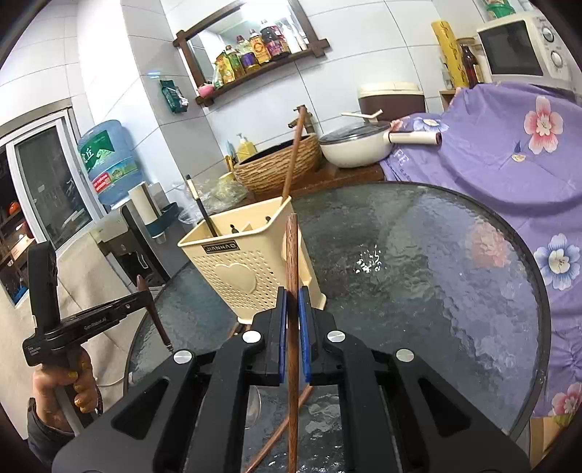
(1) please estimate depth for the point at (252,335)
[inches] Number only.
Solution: 3.1
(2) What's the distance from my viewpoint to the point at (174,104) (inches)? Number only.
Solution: 32.5
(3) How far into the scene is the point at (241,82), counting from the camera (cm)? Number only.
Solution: 94.8
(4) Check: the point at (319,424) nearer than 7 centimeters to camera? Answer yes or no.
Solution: No
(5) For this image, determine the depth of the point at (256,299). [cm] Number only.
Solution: 26.6
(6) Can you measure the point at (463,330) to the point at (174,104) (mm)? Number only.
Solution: 1224
